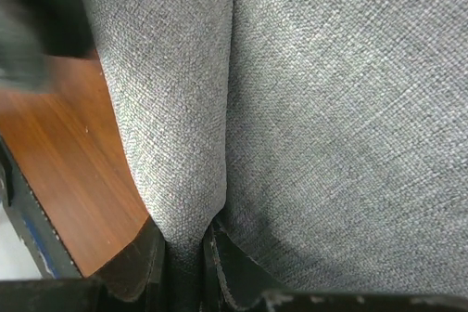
Distance from the fingertips to the cloth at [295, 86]: 7 centimetres.
